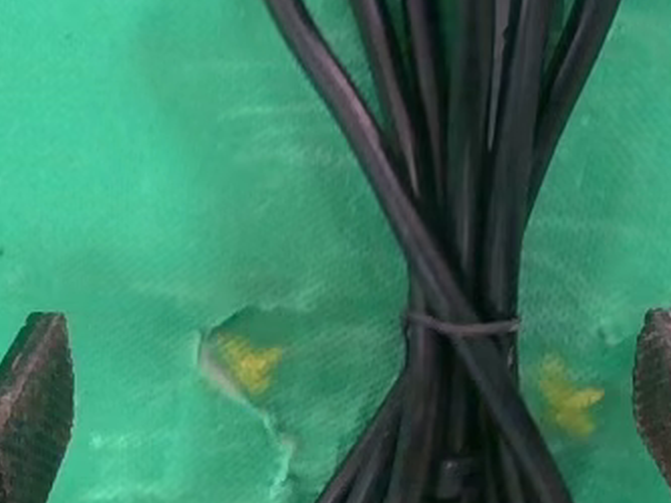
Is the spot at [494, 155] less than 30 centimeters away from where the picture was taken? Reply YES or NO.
YES.

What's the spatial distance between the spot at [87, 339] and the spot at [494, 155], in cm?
About 10.1 centimeters.

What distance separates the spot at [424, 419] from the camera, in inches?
About 6.6 inches.

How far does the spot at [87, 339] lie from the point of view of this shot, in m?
About 0.198 meters.

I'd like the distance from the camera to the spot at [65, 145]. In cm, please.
About 19.4 centimeters.

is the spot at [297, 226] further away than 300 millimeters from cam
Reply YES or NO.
NO.

